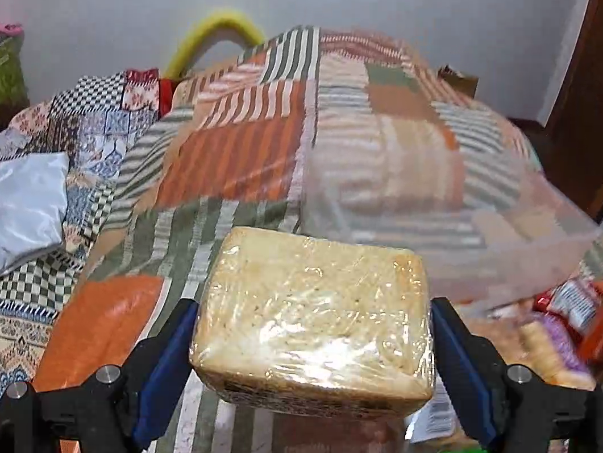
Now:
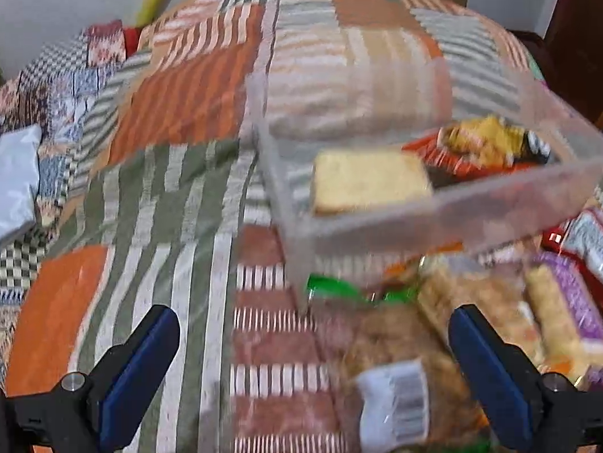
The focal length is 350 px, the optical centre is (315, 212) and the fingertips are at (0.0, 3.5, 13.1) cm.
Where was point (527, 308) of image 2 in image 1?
[523, 351]
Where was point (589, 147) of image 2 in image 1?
[576, 228]
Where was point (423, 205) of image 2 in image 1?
[442, 269]
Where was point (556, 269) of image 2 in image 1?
[545, 324]
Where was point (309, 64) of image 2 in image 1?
[349, 144]
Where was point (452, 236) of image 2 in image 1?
[463, 295]
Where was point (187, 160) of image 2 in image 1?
[238, 214]
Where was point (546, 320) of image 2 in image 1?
[538, 359]
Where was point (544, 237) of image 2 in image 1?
[535, 300]
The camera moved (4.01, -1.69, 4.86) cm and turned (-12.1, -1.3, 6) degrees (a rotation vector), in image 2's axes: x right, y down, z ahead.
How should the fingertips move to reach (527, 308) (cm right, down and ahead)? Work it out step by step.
Same point in image 1: (523, 351)
Lens distortion: too large to triangulate
Depth by eye ~ 15.7 cm
Right of the camera ~ 11.3 cm
Down from the camera ~ 5.1 cm
From the fingertips = (right, down, depth) - fingertips = (11.3, 5.1, 15.7) - (0.0, 3.5, 13.1) = (11.3, 1.6, 2.6) cm
If I closed now, would that point be between the fingertips? no
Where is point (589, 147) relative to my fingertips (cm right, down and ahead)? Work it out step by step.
Same point in image 1: (576, 228)
Lens distortion: too large to triangulate
Depth by eye ~ 21.6 cm
Right of the camera ~ 22.1 cm
Down from the camera ~ -5.2 cm
From the fingertips = (right, down, depth) - fingertips = (22.1, -5.2, 21.6) - (0.0, 3.5, 13.1) = (22.1, -8.7, 8.5) cm
If I closed now, would that point be between the fingertips? no
